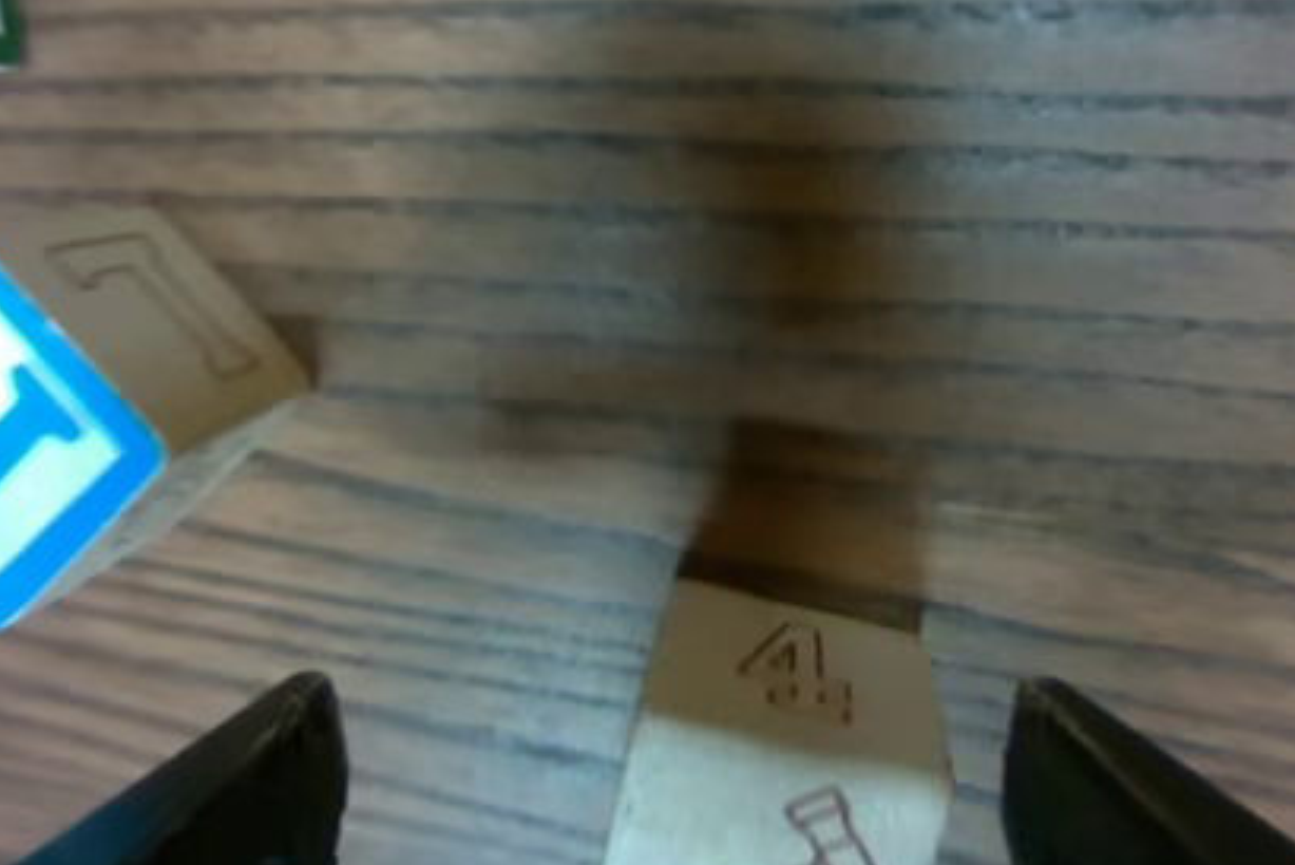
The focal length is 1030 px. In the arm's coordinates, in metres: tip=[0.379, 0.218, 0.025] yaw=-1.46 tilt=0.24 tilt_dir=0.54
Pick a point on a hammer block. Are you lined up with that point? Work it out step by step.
Hammer block: pixel (793, 739)
Spot straight below the gripper: (666, 733)
Error right in the image ≈ 0.011 m
Error up in the image ≈ 0.001 m
Image right, in the arm's axes = (cos(yaw), sin(yaw)) = (cos(-1.46), sin(-1.46)) = (0.111, -0.994)
Image up, in the arm's axes = (-sin(yaw), cos(yaw)) = (0.994, 0.111)
Move = error right · image right + error up · image up = 0.011 · (0.111, -0.994) + 0.001 · (0.994, 0.111) = (0.002, -0.011) m
New position = tip + move = (0.379, 0.218) + (0.002, -0.011) = (0.381, 0.207) m
Distance to move = √(0.002² + (-0.011)²) = 0.011 m
Lined up (within 0.02 m)? 0.011 < 0.02, so yes
